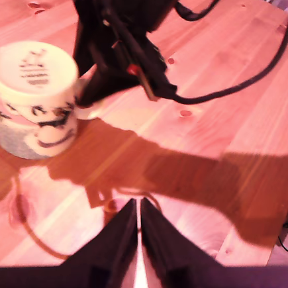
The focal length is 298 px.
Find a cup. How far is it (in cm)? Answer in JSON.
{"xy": [34, 102], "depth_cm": 24.1}
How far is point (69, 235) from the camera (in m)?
0.260
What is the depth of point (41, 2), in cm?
45.8
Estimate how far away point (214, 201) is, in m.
0.311
